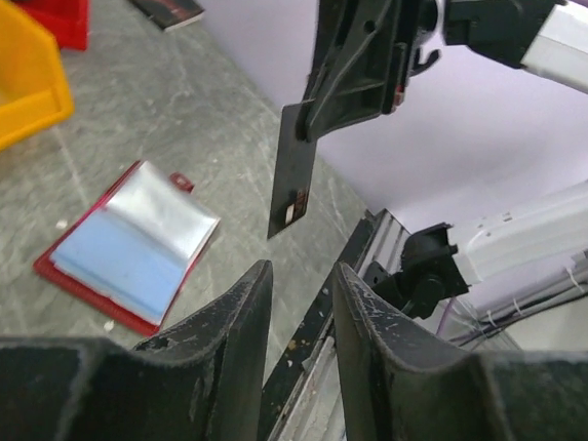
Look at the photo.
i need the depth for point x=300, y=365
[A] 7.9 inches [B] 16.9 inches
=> B
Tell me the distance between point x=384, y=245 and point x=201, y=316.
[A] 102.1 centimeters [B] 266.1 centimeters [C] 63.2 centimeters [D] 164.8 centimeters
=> C
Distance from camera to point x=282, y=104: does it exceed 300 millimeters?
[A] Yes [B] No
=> A
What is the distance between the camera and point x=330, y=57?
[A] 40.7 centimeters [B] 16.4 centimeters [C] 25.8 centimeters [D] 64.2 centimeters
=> C
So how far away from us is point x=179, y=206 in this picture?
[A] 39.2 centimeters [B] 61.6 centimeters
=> A
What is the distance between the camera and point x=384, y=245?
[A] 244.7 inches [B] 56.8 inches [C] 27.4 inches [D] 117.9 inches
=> C
